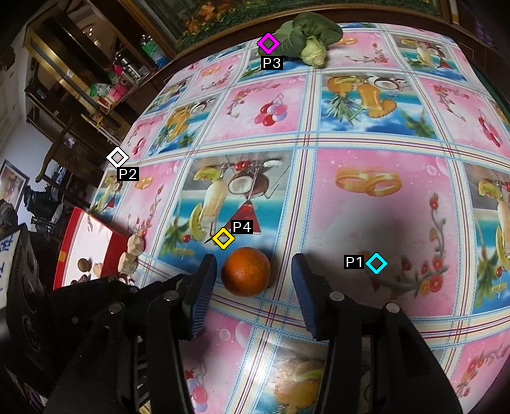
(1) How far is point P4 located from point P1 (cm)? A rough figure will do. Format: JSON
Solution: {"value_cm": 12}
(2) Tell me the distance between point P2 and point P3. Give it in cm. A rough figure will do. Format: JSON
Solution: {"value_cm": 39}
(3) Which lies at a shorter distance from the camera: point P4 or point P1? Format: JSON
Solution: {"value": "point P1"}
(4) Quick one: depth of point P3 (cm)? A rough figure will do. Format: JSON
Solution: {"value_cm": 23}
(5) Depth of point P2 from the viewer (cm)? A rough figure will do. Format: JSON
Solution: {"value_cm": 36}
